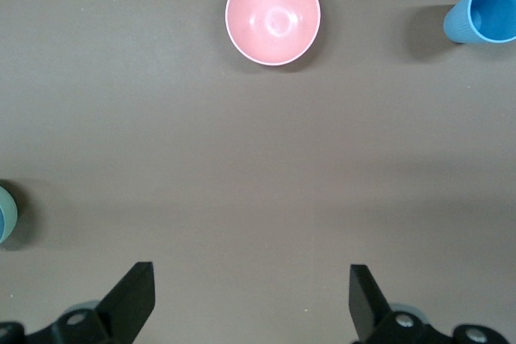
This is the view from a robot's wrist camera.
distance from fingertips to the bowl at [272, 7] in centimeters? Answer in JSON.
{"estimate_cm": 44.1}
